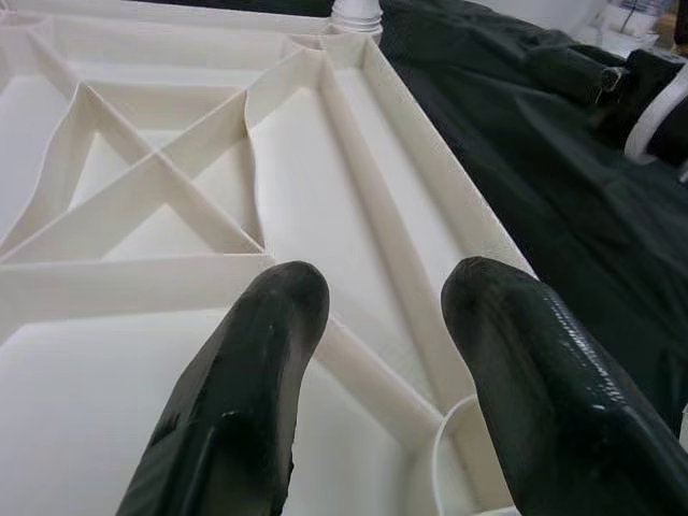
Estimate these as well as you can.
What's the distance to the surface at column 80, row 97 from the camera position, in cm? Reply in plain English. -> It's 21.2 cm away.
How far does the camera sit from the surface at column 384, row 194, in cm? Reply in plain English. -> Roughly 20.8 cm.
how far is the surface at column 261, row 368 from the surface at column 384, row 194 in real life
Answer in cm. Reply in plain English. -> My estimate is 15.5 cm.
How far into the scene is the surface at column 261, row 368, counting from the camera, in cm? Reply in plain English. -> I'd say 6.2 cm.
